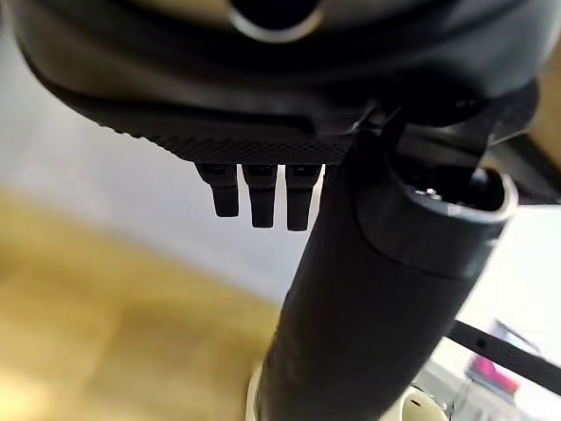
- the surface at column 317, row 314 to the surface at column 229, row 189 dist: 4.2 inches.
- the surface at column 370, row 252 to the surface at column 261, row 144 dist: 1.4 inches.
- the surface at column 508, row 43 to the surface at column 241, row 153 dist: 2.3 inches.
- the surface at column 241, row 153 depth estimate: 3.0 inches.
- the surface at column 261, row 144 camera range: 2.8 inches.
